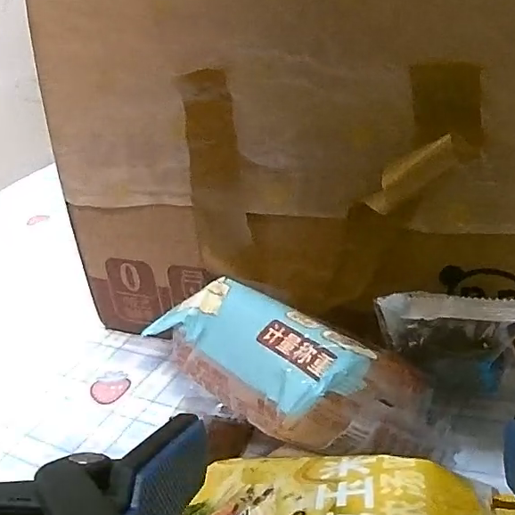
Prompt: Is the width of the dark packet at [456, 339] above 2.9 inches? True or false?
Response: false

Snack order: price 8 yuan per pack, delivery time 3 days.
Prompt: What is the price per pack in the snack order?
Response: 8 yuan

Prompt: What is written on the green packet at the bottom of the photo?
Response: That packet is yellow, with white Chinese characters.

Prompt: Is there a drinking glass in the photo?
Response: No, there isn't one.

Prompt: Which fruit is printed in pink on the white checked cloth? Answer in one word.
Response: Strawberry

